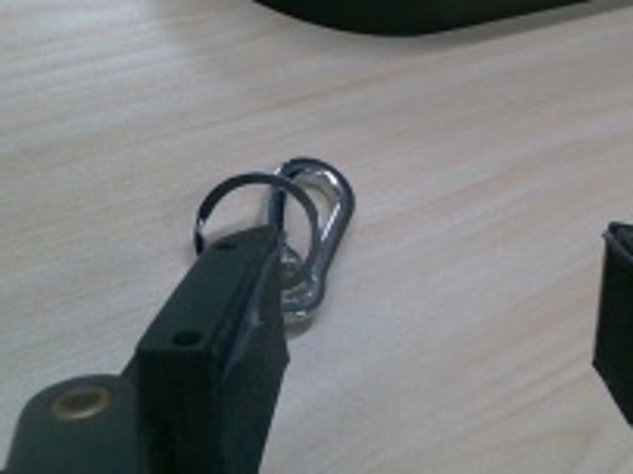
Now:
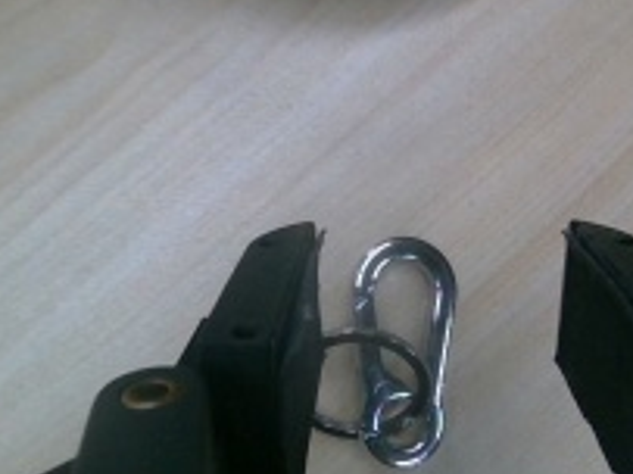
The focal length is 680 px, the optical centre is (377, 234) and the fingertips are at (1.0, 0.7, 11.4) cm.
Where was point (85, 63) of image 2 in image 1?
[108, 6]
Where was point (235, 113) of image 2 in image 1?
[207, 66]
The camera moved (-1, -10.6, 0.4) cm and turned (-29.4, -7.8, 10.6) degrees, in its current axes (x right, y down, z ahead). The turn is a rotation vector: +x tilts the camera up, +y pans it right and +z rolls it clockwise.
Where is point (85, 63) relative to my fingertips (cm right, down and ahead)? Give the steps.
In image 1: (108, 6)
Lens distortion: small
With the camera's turn undone = (108, 6) rotated by (29.4, 7.8, -10.6) degrees = (49, -408)
Disparity in y = -408 - 63 = -471 px
Pixels from centre = -408 - 234 = -642 px
Depth = (focal length * move down - pixels from centre * move ahead) / disparity = (680 * (-10.6) - (-642) * 0.4) / (-471) = (-7208 - (-256.8)) / (-471) = -6951.2 / (-471) = 14.8 cm
Right of the camera = (x - centre x) * depth / focal length = (85 - 377) * 14.8 / 680 = -6.4 cm
Down from the camera = (y - centre y) * depth / focal length = (63 - 234) * 14.8 / 680 = -3.7 cm
Offset = (right, down, depth) - fingertips = (-6.4, -3.7, 14.8) - (1.0, 0.7, 11.4) = (-7.4, -4.4, 3.4) cm
Between the fingers? no
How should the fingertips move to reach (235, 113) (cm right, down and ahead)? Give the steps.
In image 1: (207, 66)
Lens distortion: small
With the camera's turn undone = (207, 66) rotated by (29.4, 7.8, -10.6) degrees = (194, -347)
Disparity in y = -347 - 113 = -460 px
Pixels from centre = -347 - 234 = -581 px
Depth = (focal length * move down - pixels from centre * move ahead) / disparity = (680 * (-10.6) - (-581) * 0.4) / (-460) = (-7208 - (-232.4)) / (-460) = -6975.6 / (-460) = 15.2 cm
Right of the camera = (x - centre x) * depth / focal length = (235 - 377) * 15.2 / 680 = -3.2 cm
Down from the camera = (y - centre y) * depth / focal length = (113 - 234) * 15.2 / 680 = -2.7 cm
Offset = (right, down, depth) - fingertips = (-3.2, -2.7, 15.2) - (1.0, 0.7, 11.4) = (-4.2, -3.4, 3.8) cm
Between the fingers? no
